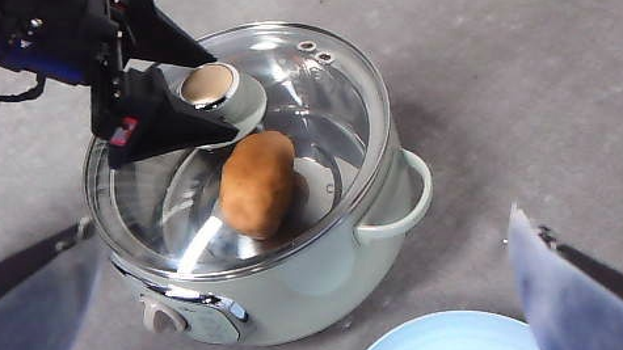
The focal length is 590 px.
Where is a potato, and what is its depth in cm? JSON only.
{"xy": [256, 181], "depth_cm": 45.7}
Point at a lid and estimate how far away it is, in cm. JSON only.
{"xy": [155, 207], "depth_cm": 50.9}
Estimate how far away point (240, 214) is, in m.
0.455
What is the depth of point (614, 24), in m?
0.608
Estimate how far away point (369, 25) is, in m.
0.691
